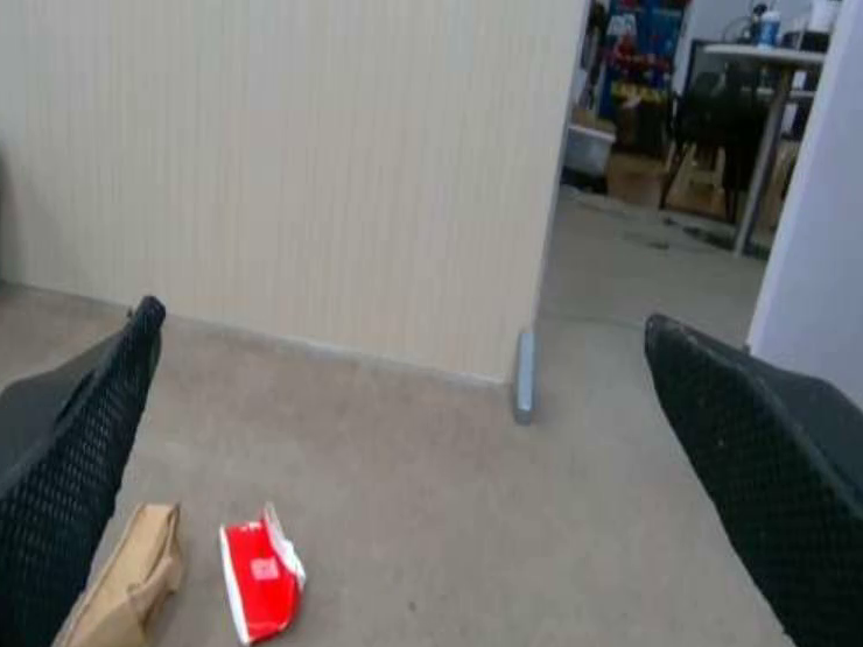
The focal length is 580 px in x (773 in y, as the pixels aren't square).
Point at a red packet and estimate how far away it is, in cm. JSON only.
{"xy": [262, 568], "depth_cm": 72.0}
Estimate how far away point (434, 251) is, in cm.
124.3
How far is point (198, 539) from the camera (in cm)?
78.3
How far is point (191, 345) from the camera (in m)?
1.244
